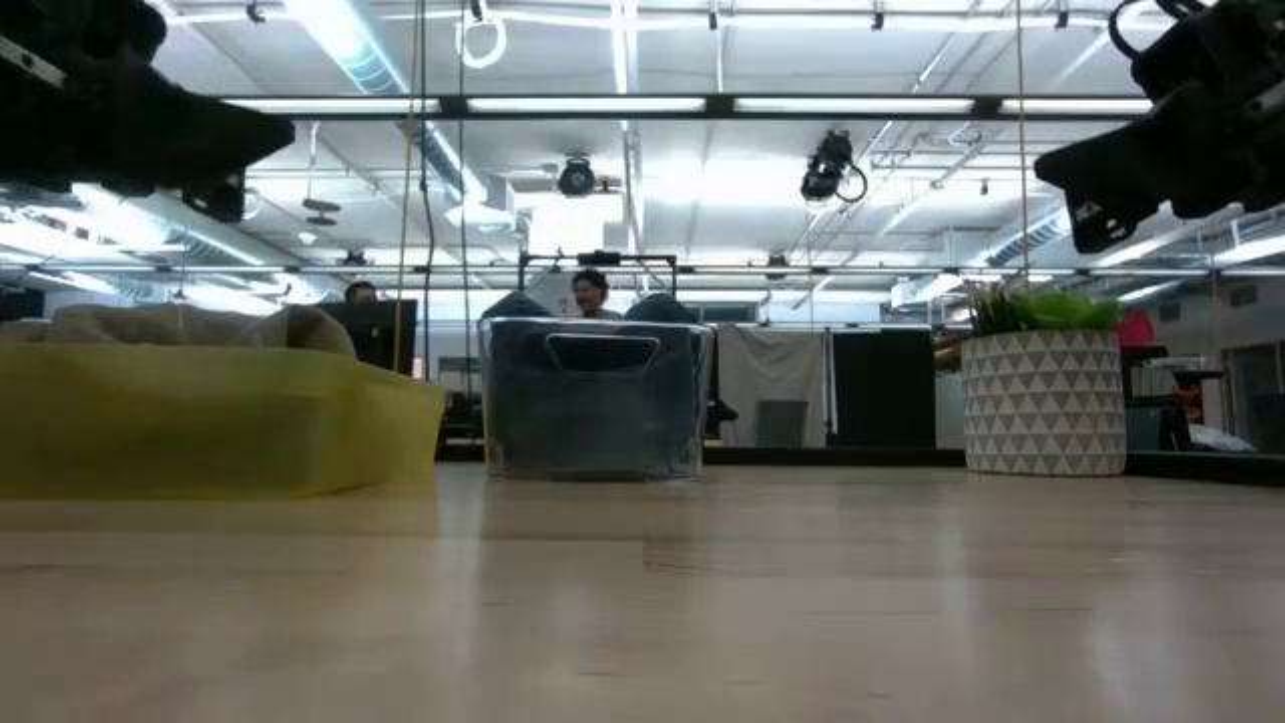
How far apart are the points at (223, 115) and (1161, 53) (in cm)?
53.9
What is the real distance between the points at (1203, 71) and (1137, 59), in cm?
4.0
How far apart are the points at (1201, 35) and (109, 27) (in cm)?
60.3
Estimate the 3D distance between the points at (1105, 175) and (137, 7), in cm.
54.9
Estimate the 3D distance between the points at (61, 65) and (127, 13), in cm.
5.5
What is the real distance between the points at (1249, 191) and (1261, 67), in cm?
6.6
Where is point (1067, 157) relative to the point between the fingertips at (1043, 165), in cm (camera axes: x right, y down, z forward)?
0.9, -0.2, -0.7
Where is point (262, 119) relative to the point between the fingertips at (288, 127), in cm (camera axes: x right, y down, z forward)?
-1.0, -0.2, -0.8
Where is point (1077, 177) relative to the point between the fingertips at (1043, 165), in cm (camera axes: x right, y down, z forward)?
1.6, 0.8, -0.6
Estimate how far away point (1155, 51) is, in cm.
39.5
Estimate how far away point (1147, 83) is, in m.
0.409
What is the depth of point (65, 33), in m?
0.337
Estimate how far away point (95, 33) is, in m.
0.350
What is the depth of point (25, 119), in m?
0.281
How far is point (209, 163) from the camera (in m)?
0.367
